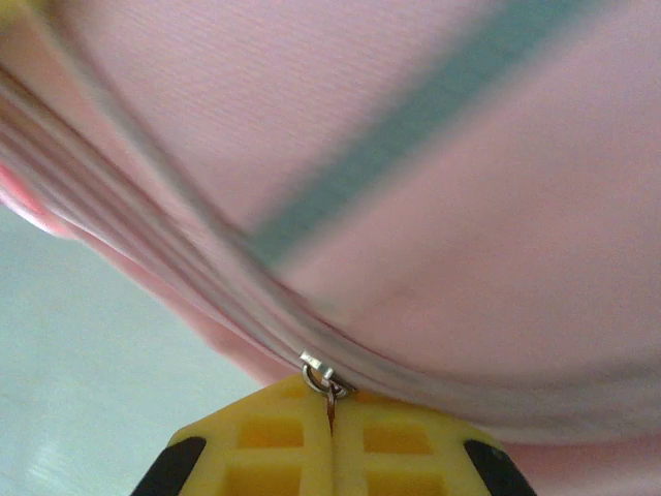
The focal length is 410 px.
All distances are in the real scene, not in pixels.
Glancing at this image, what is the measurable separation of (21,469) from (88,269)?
12.9 centimetres

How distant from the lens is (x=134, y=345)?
0.595 feet

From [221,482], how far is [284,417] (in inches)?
0.71

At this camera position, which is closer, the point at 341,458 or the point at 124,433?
the point at 341,458

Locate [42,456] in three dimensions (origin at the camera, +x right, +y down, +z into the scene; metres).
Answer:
(-0.149, 0.109, 0.210)

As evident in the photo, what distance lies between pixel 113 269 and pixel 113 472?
0.107 metres

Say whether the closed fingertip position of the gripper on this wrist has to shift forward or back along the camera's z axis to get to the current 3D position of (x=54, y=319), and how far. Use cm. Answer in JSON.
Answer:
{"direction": "forward", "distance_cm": 9.6}

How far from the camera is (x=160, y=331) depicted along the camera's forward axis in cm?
17.6

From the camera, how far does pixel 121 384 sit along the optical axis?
0.188 m

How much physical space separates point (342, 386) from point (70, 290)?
15.8cm

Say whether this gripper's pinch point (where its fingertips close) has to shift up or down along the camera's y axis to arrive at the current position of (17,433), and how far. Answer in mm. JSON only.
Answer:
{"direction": "down", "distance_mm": 64}

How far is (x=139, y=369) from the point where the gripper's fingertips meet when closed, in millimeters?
127

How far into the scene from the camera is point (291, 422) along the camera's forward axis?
0.072 metres

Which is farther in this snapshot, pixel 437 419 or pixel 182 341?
pixel 182 341

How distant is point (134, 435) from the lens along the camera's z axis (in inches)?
7.58

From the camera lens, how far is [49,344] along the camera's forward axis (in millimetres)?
194

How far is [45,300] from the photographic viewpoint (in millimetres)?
188

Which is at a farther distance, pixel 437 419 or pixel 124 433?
pixel 124 433

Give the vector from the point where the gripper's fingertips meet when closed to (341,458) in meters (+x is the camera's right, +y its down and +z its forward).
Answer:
(0.001, -0.002, -0.034)

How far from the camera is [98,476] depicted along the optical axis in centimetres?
20.4

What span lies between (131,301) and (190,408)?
55 mm

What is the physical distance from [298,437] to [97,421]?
0.173 m

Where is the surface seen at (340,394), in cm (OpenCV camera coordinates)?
(0.2, 2.9, 8.0)

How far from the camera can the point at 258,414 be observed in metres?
0.072

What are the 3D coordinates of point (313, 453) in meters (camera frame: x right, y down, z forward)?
(-0.002, 0.031, 0.061)
